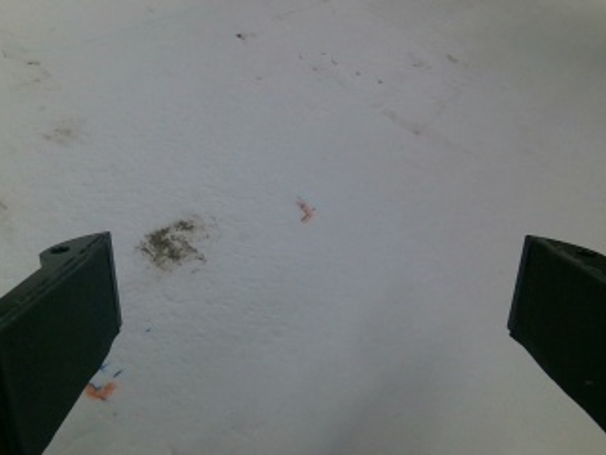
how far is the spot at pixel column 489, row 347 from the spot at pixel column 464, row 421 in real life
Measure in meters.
Close to 0.031 m.

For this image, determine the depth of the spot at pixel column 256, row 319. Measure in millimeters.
140 mm or so.

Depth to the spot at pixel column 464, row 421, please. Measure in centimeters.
Looks like 13.7 cm.

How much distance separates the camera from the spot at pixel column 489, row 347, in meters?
Roughly 0.156 m.

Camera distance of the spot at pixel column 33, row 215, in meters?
Close to 0.142 m.

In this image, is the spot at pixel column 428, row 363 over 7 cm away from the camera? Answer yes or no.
Yes

